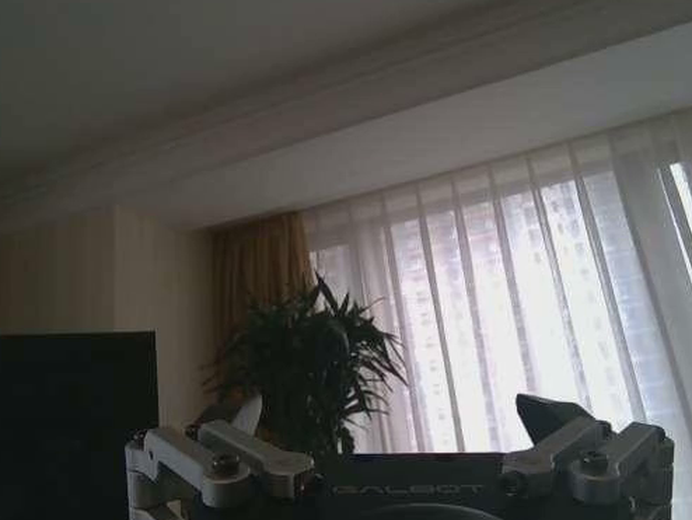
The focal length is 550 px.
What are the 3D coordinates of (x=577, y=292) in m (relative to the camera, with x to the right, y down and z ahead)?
(1.051, 0.146, 2.460)

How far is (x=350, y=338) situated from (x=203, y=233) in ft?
4.246

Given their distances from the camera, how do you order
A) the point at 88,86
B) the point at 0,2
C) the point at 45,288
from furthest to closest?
the point at 45,288 → the point at 88,86 → the point at 0,2

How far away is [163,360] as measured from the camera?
2.489 metres

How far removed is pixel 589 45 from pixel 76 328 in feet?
7.286

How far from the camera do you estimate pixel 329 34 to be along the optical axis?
75.49 inches

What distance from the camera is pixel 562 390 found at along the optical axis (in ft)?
7.774

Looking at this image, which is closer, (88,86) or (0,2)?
(0,2)

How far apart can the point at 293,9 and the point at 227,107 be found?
1.849 feet

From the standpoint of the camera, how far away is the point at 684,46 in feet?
5.985

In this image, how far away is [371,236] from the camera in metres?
2.908

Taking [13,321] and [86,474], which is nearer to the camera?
[86,474]

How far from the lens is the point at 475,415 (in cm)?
248.8

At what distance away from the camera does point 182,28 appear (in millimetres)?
1794

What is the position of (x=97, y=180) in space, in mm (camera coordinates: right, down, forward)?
(-1077, -346, 2434)

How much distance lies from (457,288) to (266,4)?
1.526 meters

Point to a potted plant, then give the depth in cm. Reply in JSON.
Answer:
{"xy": [310, 363], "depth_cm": 192.8}

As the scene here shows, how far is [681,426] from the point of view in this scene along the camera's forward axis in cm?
218.6
